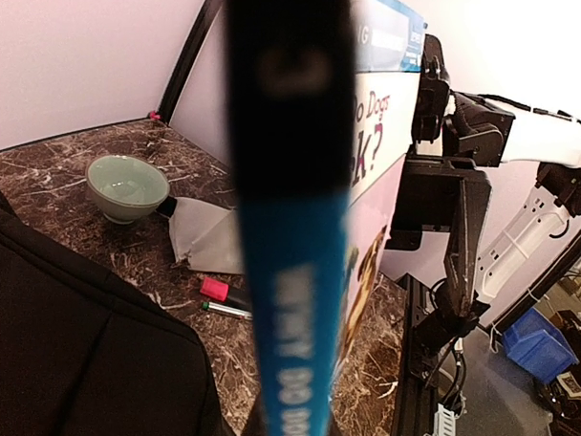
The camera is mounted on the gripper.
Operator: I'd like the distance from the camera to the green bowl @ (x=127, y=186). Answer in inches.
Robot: 17.1 in
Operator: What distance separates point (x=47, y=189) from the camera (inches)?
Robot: 14.9 in
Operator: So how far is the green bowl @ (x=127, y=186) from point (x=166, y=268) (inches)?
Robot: 5.4 in
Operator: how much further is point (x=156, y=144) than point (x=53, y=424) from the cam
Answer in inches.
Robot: 18.4 in
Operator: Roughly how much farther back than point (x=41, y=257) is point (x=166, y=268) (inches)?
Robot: 6.1 in
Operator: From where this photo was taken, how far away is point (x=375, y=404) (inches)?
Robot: 2.9 in
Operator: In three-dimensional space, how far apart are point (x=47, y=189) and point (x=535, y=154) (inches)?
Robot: 24.7 in
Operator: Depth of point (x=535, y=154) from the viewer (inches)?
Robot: 11.3 in
